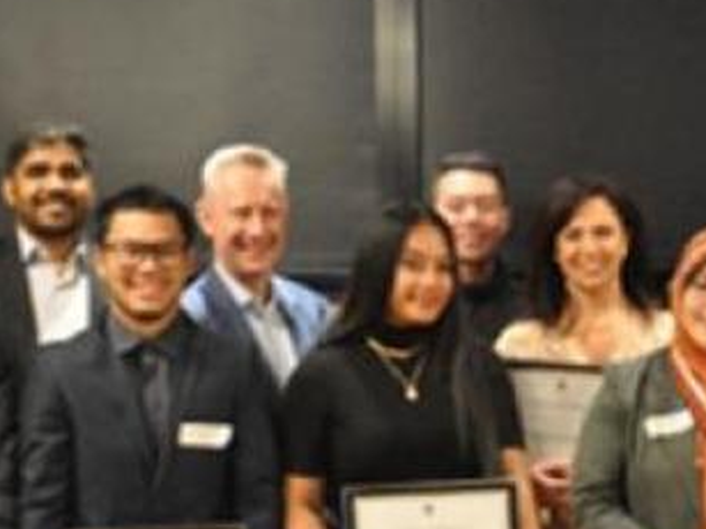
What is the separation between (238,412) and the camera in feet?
11.5

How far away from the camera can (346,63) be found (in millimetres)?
5379

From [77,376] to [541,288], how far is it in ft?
3.35

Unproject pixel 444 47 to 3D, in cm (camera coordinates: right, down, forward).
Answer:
(26, -61, 532)

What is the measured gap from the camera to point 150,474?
11.3 ft

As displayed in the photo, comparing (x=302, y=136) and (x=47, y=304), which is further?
(x=302, y=136)

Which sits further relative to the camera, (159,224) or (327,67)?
(327,67)

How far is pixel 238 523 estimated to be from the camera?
3445mm

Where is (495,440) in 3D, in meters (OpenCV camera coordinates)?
(0.27, 0.33, 3.49)

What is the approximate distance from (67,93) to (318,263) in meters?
0.88

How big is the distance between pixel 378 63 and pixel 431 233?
1.87 m

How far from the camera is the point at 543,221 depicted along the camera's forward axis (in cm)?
392

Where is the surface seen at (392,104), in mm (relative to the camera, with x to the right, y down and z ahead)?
(112, -449, 5319)

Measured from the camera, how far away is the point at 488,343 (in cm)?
383

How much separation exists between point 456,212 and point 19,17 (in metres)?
1.97

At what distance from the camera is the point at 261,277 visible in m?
4.10

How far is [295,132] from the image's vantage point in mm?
5409

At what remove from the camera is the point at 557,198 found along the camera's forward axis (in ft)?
12.8

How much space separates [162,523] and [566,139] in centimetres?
223

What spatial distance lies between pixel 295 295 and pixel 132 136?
143 cm
